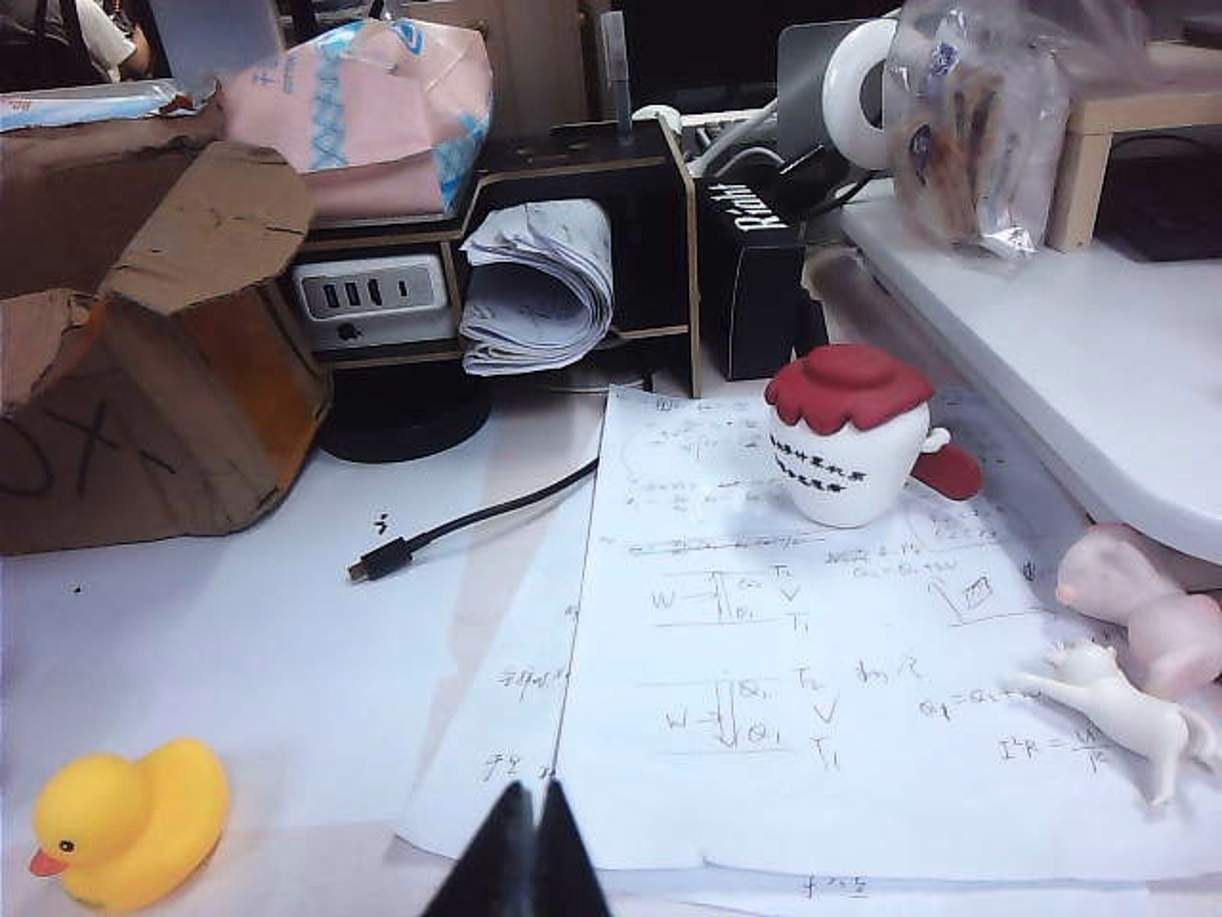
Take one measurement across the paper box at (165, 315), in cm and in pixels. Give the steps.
Actual size ≈ 18.6 cm
Opposite edges: (165, 125), (165, 535)
Size in pixels = 535 - 125 = 410 px
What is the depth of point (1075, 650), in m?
0.29
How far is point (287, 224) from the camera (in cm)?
34.8
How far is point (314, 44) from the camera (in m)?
0.46
